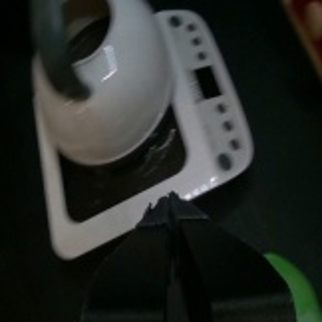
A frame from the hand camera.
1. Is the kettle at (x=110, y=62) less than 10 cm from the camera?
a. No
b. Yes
a
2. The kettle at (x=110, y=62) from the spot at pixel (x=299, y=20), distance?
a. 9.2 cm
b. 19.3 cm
b
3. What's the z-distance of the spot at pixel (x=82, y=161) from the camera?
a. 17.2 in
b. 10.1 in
b
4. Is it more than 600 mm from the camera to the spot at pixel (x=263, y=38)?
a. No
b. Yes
a
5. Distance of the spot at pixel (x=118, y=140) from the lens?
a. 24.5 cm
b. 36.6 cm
a
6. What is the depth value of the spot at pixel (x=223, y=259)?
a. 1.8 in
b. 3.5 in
b
